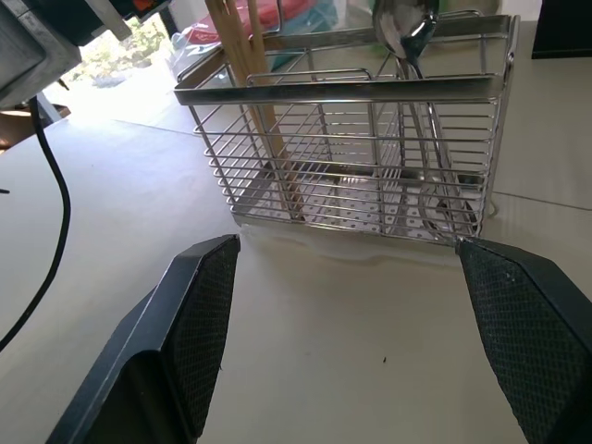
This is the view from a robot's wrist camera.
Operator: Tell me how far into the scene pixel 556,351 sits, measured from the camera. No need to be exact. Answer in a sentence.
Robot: Pixel 556,351 is at a depth of 0.06 metres.
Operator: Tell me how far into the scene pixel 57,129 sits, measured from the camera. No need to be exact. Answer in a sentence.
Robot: Pixel 57,129 is at a depth of 0.67 metres.
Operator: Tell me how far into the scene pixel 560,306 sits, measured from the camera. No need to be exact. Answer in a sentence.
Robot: Pixel 560,306 is at a depth of 0.06 metres.
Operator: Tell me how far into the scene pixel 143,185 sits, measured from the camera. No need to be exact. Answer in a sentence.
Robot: Pixel 143,185 is at a depth of 0.45 metres.
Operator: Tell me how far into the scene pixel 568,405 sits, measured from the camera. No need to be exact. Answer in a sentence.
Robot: Pixel 568,405 is at a depth of 0.06 metres.
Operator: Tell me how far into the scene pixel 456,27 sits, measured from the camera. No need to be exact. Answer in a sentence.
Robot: Pixel 456,27 is at a depth of 0.22 metres.
